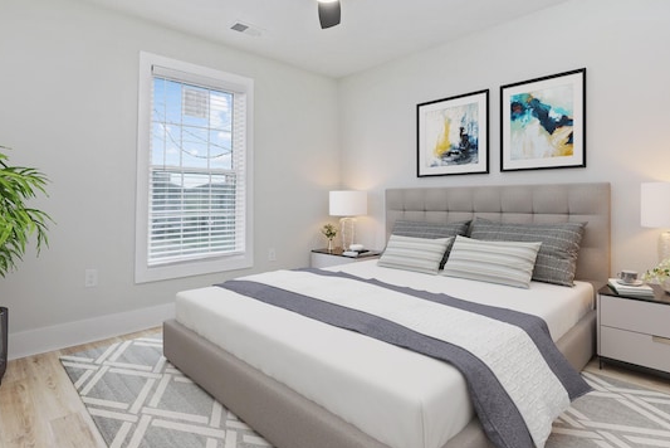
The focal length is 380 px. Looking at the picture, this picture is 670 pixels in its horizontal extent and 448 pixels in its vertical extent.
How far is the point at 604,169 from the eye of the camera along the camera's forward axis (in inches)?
116

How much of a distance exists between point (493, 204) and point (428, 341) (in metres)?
2.16

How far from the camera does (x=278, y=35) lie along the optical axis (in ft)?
11.8

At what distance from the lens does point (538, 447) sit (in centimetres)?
144

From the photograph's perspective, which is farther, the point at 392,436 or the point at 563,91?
the point at 563,91

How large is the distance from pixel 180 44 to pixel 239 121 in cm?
88

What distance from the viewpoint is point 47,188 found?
285 centimetres

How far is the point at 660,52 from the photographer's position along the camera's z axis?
2.69 m

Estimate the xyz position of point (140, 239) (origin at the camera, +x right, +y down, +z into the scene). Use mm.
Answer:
(-1696, 135, 3312)

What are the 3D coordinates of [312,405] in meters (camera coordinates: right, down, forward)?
(-0.09, 0.73, 1.56)

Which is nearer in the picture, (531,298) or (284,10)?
(531,298)

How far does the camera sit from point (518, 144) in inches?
132

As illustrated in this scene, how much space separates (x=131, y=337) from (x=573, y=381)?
10.2ft

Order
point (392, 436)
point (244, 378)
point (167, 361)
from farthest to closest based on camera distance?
1. point (167, 361)
2. point (244, 378)
3. point (392, 436)

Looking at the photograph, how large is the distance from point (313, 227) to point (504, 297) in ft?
8.78

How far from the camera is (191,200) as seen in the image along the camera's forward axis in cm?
369

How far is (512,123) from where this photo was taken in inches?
133

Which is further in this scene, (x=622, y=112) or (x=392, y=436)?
(x=622, y=112)

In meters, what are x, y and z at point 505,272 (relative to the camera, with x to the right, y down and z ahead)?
(1.16, 0.33, 2.66)

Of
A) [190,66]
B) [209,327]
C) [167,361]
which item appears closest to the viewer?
[209,327]

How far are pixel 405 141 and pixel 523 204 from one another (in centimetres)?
144

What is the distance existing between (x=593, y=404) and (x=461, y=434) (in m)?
1.26

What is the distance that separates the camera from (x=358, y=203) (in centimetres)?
436
